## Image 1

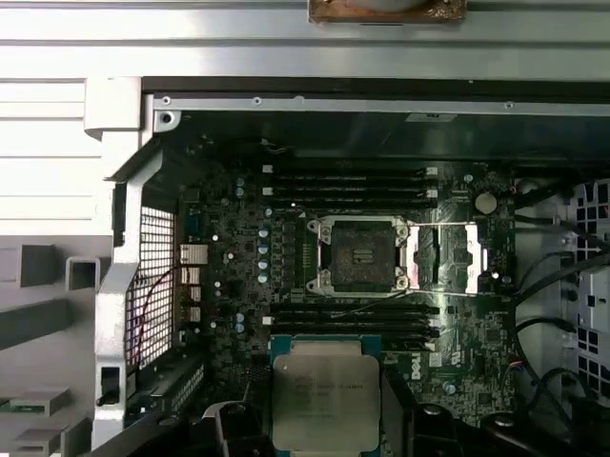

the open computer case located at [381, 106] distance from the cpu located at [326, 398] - 0.150 m
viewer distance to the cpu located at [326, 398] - 0.150 m
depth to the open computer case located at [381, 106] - 0.206 m
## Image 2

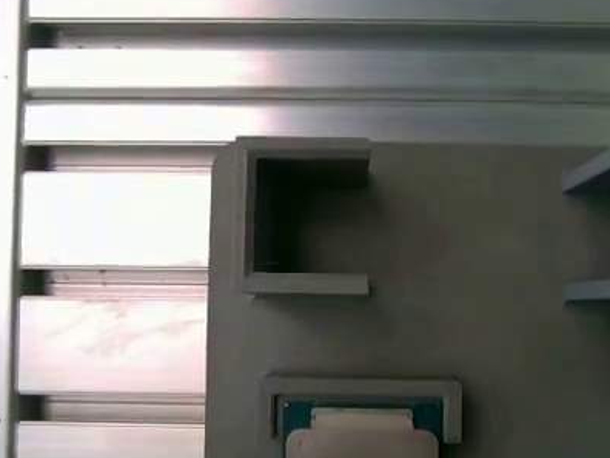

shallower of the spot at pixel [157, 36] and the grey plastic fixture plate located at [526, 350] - the grey plastic fixture plate located at [526, 350]
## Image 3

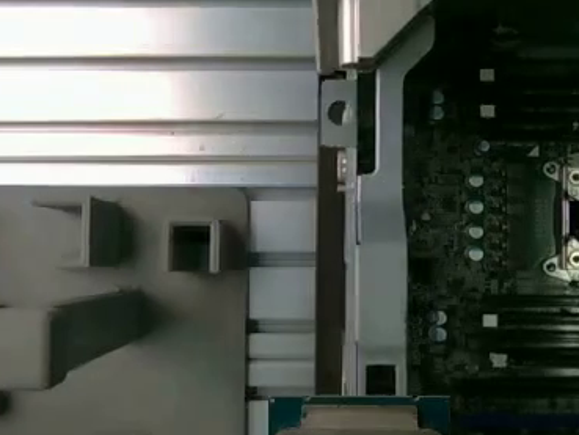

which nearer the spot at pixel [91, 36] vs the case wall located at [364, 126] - the case wall located at [364, 126]
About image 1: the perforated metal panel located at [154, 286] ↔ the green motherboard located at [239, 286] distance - 0.098 m
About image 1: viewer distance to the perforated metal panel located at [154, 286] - 0.263 m
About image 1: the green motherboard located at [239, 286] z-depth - 0.349 m
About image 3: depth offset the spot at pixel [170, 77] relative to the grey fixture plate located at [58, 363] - 0.145 m
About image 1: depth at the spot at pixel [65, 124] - 0.378 m
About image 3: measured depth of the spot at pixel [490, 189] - 0.350 m
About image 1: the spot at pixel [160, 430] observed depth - 0.097 m
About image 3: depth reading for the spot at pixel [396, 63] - 0.222 m
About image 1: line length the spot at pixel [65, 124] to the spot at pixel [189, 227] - 0.175 m
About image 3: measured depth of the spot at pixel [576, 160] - 0.347 m
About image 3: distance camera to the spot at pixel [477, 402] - 0.344 m
